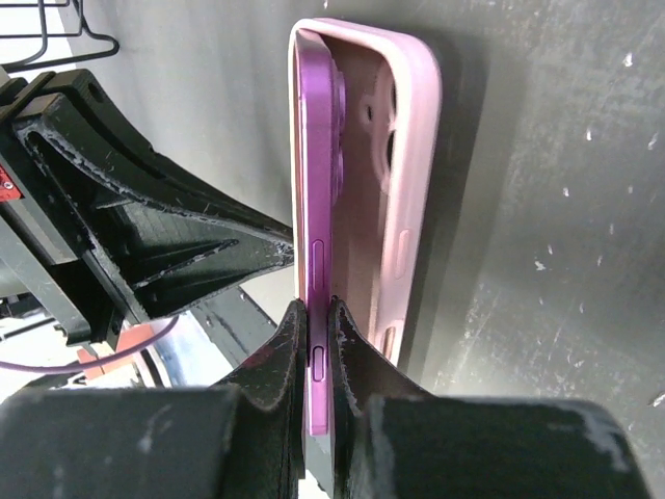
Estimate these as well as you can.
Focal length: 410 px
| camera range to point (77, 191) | 14 cm |
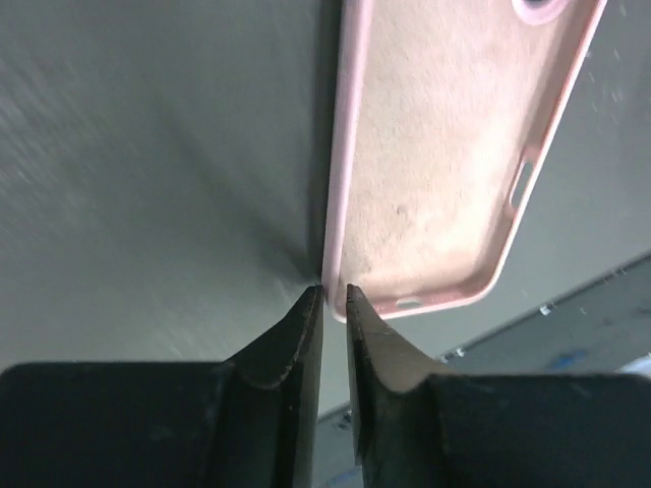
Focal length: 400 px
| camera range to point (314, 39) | 11 cm |
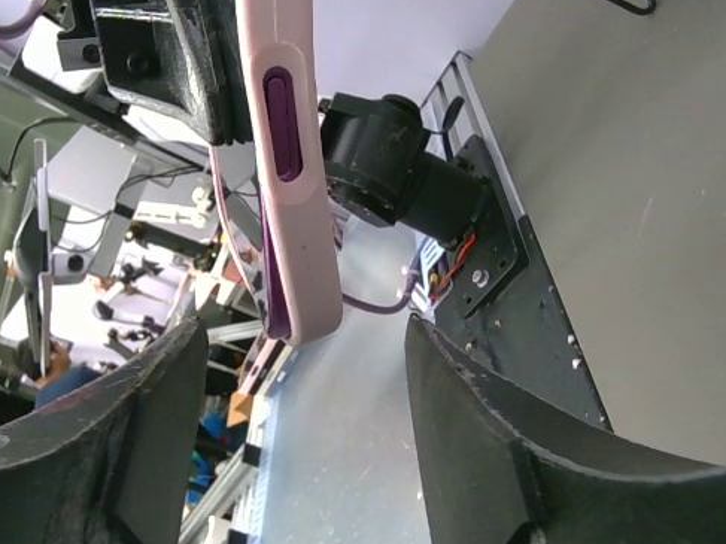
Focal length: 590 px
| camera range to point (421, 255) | 58 cm |
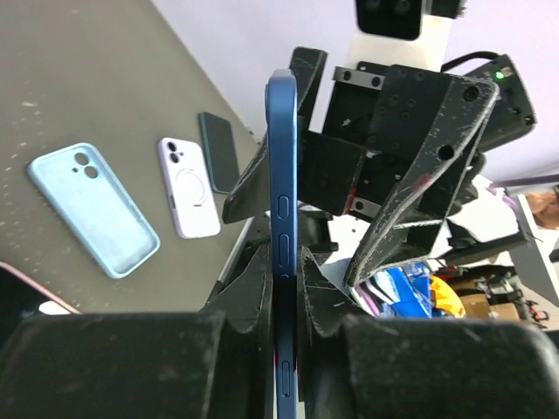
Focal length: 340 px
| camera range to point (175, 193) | 47 cm |
